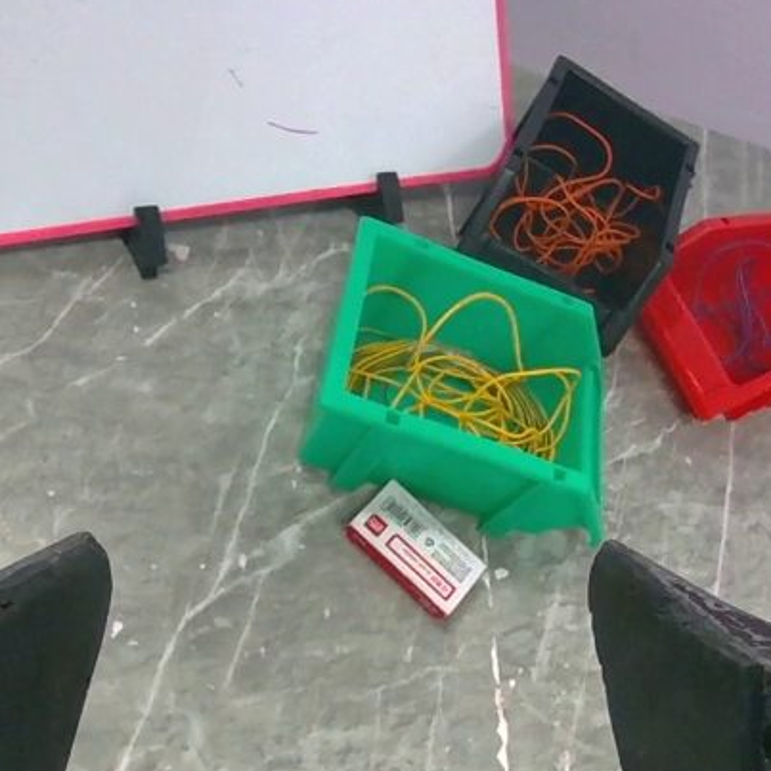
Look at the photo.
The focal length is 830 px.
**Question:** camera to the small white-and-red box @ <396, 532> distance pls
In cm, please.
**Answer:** roughly 42.9 cm

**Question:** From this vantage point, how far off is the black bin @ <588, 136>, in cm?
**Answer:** roughly 59.6 cm

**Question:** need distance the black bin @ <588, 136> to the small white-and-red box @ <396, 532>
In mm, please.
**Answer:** roughly 348 mm

